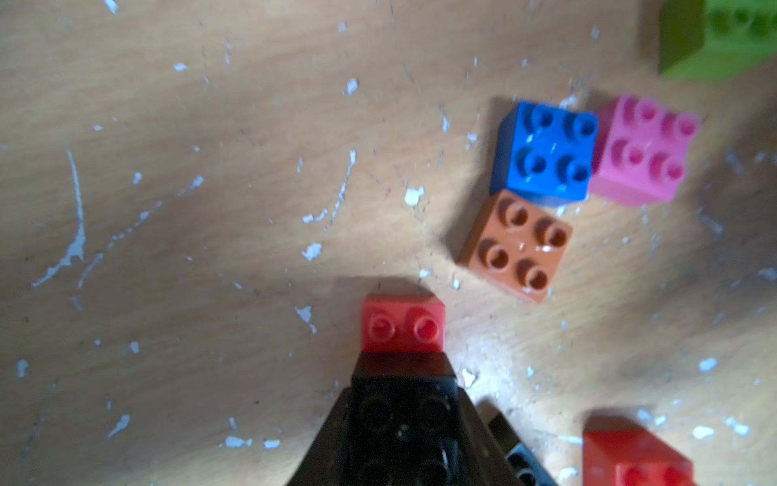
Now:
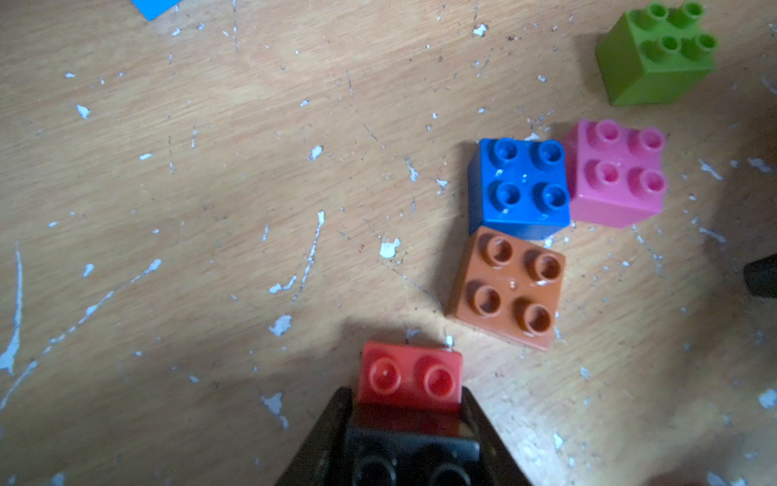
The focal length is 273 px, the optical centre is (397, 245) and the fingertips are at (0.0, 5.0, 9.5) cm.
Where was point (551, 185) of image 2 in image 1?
[576, 160]
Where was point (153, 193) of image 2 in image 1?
[191, 108]
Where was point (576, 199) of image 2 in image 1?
[597, 175]
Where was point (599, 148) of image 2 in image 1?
[633, 127]
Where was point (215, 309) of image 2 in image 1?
[255, 229]
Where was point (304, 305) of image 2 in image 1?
[333, 236]
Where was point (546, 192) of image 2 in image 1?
[571, 167]
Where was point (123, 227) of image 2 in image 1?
[165, 140]
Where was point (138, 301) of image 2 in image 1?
[185, 213]
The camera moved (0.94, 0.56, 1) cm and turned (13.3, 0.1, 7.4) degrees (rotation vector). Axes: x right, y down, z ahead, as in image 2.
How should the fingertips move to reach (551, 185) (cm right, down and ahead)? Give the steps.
Same point in image 1: (576, 160)
Lens distortion: small
Corrected for the turn = (576, 160) rotated by (-13.3, -0.1, -7.4) degrees = (558, 205)
Disparity in y = 205 - 185 = 20 px
Pixels from centre = 205 - 245 = -40 px
Depth = (focal length * move down - pixels from centre * move ahead) / disparity = (273 * 0.56 - (-40) * 1) / 20 = (152.88 - (-40)) / 20 = 192.88 / 20 = 9.6 cm
Right of the camera = (x - centre x) * depth / focal length = (551 - 397) * 9.6 / 273 = 5.4 cm
Down from the camera = (y - centre y) * depth / focal length = (185 - 245) * 9.6 / 273 = -2.1 cm
Offset = (right, down, depth) - fingertips = (5.4, -2.1, 9.6) - (0.0, 5.0, 9.5) = (5.4, -7.1, 0.1) cm
Between the fingers? no
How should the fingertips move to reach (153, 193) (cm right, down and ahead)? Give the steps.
Same point in image 1: (191, 108)
Lens distortion: small
Corrected for the turn = (191, 108) rotated by (-13.3, -0.1, -7.4) degrees = (194, 205)
Disparity in x = 194 - 153 = 41 px
Pixels from centre = 194 - 397 = -203 px
Depth = (focal length * move right - pixels from centre * move ahead) / disparity = (273 * 0.94 - (-203) * 1) / 41 = (256.62 - (-203)) / 41 = 459.62 / 41 = 11.2 cm
Right of the camera: about -10.1 cm
Down from the camera: about -2.0 cm
Offset = (right, down, depth) - fingertips = (-10.1, -2.0, 11.2) - (0.0, 5.0, 9.5) = (-10.1, -7.0, 1.7) cm
Between the fingers? no
